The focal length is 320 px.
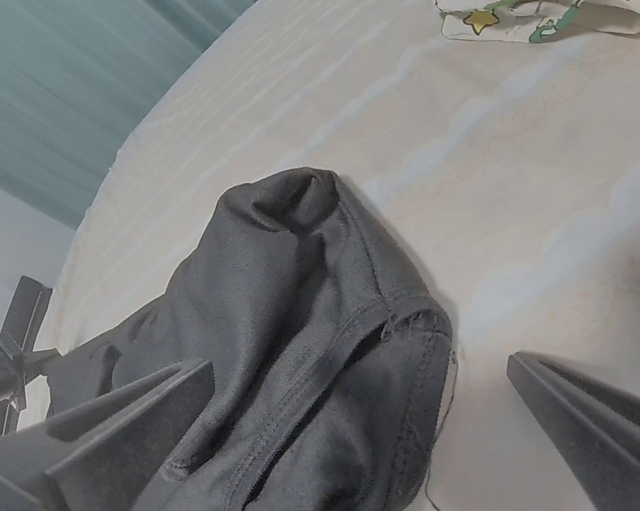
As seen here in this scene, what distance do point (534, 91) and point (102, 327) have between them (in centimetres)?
46.7

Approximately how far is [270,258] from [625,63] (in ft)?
0.58

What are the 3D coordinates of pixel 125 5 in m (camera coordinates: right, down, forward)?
(-0.864, -1.013, 1.012)

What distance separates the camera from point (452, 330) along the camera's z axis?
4.14 inches

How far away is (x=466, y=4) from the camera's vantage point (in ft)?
0.44

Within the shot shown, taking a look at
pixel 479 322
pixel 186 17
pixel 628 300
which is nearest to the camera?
pixel 628 300

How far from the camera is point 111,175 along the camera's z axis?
98.8 cm

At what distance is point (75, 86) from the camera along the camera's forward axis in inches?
50.14

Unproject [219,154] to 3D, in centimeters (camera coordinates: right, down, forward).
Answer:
(-10.8, -10.3, 32.5)

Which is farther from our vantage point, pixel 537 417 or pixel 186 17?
pixel 186 17

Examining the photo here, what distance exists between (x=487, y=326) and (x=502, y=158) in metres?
0.07

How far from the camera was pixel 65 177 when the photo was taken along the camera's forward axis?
173.1 cm

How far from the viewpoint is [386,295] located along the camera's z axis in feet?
0.39

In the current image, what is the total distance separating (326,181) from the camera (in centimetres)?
16.0

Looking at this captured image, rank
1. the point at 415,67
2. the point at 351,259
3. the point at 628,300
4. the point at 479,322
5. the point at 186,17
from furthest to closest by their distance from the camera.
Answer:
1. the point at 186,17
2. the point at 415,67
3. the point at 351,259
4. the point at 479,322
5. the point at 628,300

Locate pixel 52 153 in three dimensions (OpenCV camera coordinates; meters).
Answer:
(-1.610, -0.538, 1.568)

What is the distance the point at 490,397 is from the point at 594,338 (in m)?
0.04

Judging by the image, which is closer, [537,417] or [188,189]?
[537,417]

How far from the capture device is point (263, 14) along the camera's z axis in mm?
603

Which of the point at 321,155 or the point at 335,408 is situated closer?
the point at 335,408

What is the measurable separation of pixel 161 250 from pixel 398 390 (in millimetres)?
286

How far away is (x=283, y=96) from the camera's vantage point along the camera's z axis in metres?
0.28

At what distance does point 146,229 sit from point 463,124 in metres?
0.39
